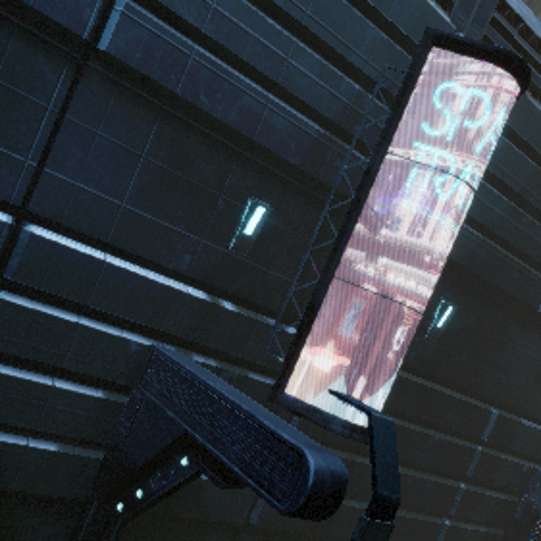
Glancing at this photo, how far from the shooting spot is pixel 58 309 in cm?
808

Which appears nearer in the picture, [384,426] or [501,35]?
[384,426]

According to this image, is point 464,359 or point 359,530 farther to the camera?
point 464,359

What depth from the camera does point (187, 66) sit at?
27.7 feet

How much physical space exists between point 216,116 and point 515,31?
7557 mm

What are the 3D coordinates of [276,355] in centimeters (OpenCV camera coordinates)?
(1, 145, 1070)

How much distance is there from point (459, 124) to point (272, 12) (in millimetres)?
4646

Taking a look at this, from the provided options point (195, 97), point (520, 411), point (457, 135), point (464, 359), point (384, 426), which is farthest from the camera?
point (520, 411)

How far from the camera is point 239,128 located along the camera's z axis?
30.2 ft

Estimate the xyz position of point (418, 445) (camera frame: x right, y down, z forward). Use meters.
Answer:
(2.96, 3.71, 13.86)

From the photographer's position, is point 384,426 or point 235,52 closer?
point 384,426

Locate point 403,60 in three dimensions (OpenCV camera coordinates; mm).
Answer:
(2103, -3527, 10982)

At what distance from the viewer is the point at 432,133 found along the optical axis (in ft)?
39.3

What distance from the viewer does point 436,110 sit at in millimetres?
11773

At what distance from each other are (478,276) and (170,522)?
796cm

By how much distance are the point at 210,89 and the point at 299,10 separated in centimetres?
192

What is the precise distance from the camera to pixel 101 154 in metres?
8.12

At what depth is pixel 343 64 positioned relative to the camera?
10.3 m

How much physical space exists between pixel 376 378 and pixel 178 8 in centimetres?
775

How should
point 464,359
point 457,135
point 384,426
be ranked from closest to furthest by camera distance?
1. point 384,426
2. point 457,135
3. point 464,359

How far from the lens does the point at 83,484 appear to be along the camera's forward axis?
8857 millimetres

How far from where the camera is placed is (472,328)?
47.3 ft

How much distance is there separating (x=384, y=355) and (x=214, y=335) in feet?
14.3
